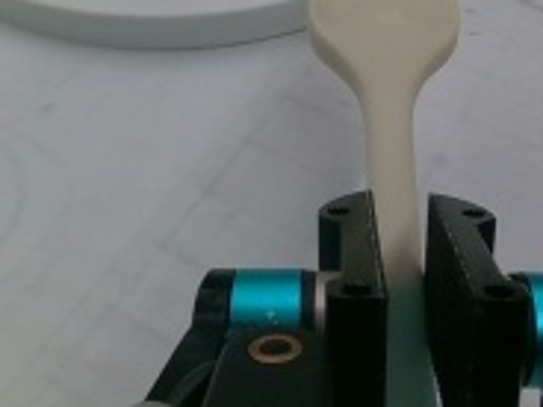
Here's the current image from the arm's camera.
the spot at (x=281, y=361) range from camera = 7 centimeters.
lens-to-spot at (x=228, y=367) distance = 7 centimeters.
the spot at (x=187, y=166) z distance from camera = 18 centimeters.
